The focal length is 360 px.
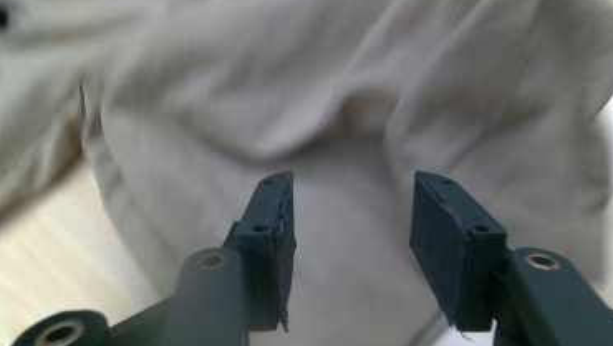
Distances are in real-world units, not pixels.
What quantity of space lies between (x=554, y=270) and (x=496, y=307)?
15 millimetres

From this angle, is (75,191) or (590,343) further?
(75,191)

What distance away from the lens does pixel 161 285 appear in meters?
0.20

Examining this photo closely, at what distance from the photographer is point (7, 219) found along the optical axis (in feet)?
0.80

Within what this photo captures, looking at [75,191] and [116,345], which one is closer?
[116,345]

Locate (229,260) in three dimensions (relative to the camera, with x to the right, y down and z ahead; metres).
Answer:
(-0.015, 0.018, 0.072)

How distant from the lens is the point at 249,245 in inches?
2.97

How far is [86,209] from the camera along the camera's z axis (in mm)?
235

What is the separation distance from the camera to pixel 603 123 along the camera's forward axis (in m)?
0.17

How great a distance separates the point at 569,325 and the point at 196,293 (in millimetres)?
61

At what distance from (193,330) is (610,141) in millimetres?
200

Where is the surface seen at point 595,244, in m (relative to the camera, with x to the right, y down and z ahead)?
(0.114, 0.028, 0.136)

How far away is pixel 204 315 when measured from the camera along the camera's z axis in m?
0.06

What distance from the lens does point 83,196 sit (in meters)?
0.24

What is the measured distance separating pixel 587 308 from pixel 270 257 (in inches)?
2.22

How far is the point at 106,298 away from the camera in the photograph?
201mm

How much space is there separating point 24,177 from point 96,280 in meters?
0.11

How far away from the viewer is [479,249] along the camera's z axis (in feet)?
0.24

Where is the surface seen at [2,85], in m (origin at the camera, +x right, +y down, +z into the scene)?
(-0.238, -0.069, 0.292)

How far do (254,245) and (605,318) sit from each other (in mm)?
62
